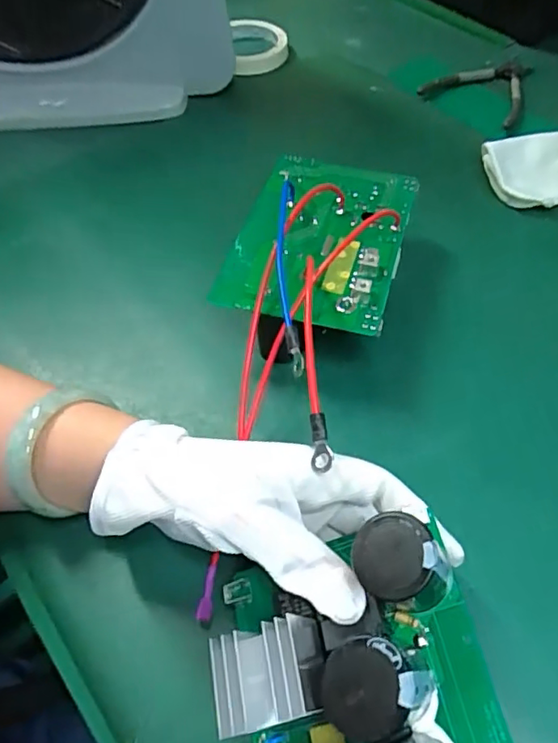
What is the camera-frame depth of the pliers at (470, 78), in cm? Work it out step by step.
Edge pixels: (421, 85), (517, 124)
Actual size parallel to the image plane ≈ 11.4 cm
Size in pixels = √((517 - 421)² + (124 - 85)²) = 104 px
Focal length ≈ 550 px
Depth = focal length · actual size / size in pixels = 550 · 11.4 / 104 = 60.3 cm
